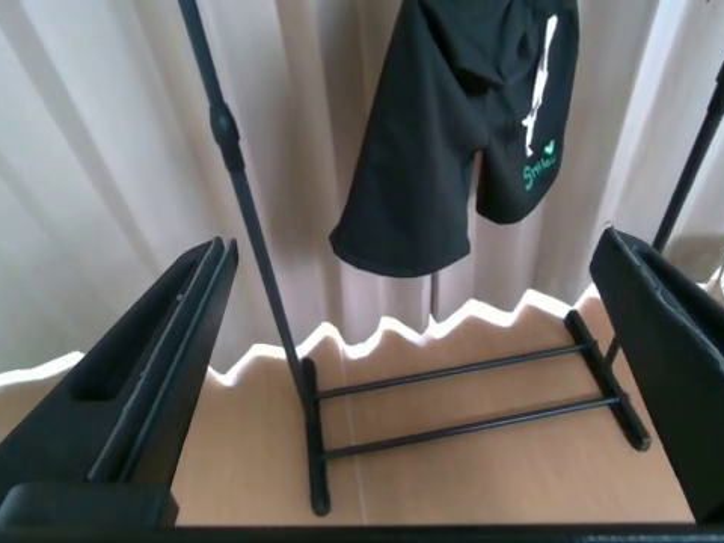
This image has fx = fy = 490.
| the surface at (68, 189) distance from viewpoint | 39.5 in |
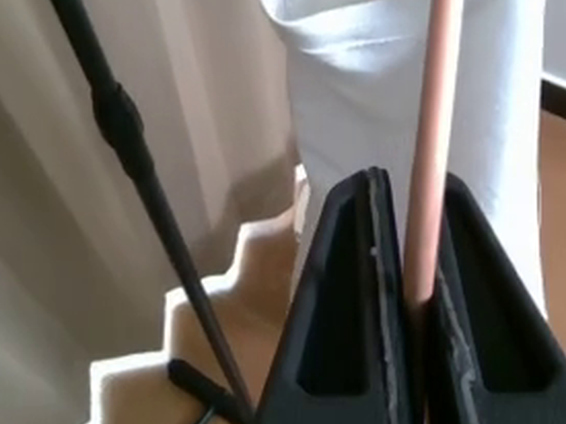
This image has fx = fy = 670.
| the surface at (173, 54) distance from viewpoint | 39.4 in |
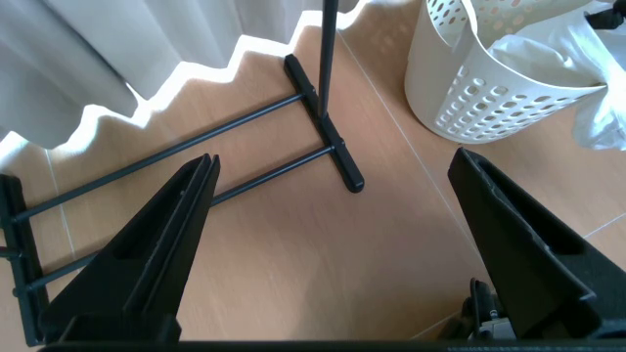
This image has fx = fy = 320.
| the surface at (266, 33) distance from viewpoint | 32.9 in |
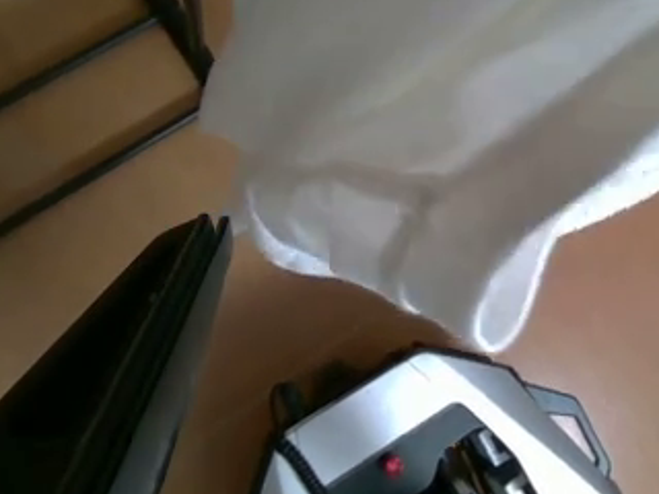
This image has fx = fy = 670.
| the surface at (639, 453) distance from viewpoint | 51.6 in |
